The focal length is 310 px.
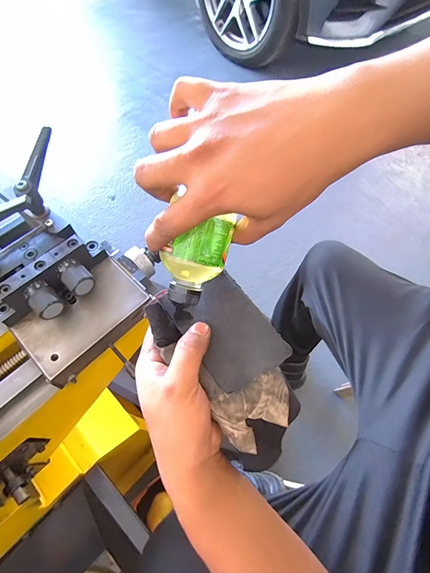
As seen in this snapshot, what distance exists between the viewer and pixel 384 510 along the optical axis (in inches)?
13.99

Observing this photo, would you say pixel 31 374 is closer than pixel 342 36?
Yes

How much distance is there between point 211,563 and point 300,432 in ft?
2.565

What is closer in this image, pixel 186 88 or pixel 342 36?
pixel 186 88

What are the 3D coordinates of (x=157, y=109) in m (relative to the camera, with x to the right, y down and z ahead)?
(-0.301, -0.931, 1.603)

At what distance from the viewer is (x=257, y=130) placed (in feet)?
0.610

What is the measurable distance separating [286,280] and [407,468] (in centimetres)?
85.3

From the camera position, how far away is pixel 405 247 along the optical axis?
4.356ft

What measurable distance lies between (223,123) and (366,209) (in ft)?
4.293

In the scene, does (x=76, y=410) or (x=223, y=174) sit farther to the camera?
(x=76, y=410)

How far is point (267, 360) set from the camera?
0.887 feet

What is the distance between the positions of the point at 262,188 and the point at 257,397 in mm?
179

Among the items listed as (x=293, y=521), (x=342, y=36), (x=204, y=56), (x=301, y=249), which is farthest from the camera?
(x=204, y=56)

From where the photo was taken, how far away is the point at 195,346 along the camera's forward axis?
0.831 feet

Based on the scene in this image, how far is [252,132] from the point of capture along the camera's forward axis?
0.187 meters

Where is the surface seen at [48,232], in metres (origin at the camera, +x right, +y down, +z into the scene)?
(-0.215, -0.071, 0.396)

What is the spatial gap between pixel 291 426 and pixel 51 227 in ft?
2.840

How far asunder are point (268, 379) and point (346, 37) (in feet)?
6.194

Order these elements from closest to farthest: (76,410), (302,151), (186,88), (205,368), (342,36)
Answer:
(302,151) → (186,88) → (205,368) → (76,410) → (342,36)

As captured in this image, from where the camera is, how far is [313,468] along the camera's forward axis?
0.879 meters

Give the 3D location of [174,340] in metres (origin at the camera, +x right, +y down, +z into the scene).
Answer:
(-0.036, 0.048, 0.272)

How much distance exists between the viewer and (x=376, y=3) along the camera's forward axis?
54.28 inches

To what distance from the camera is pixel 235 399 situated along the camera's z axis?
265 mm
